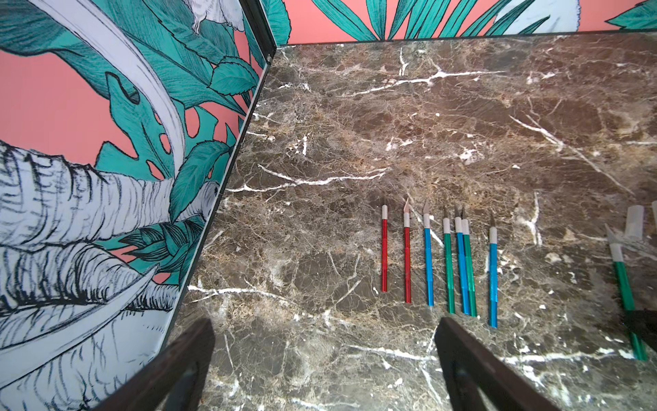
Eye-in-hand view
Q: Say the depth of point x=396, y=197. [centimetres] Number only.
A: 35.4
Q: Guess how far the carving knives at x=429, y=266 is from the lens. [centimetres] Number only.
A: 30.4
Q: Work out whether point x=567, y=16 or point x=151, y=157 is the more distant one.
A: point x=567, y=16
Q: How far off is the table at x=462, y=124 from whoever took this picture? [centimetres] Number only.
A: 37.7
